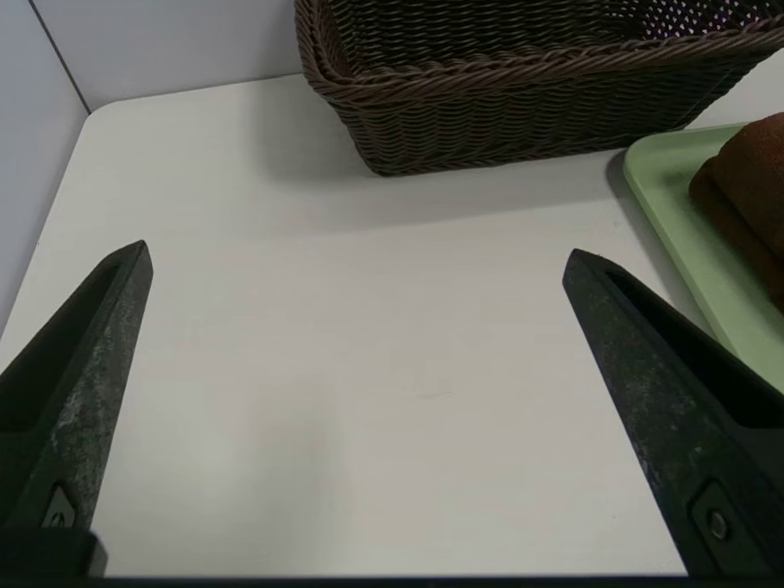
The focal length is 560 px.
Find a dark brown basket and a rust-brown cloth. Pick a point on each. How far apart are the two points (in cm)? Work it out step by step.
Dark brown basket: at (481, 66), depth ≈ 31.3 cm
Rust-brown cloth: at (780, 187), depth ≈ 29.4 cm
Gap in the image plane ≈ 17.0 cm
Depth gap = 31.3 - 29.4 = 1.9 cm
Total distance = sqrt(gap in the image plane^2 + depth gap^2) = sqrt(17.0^2 + 1.9^2) = 17.1 cm
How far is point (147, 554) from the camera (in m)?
0.27
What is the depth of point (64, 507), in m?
0.07
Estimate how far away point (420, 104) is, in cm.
32.7
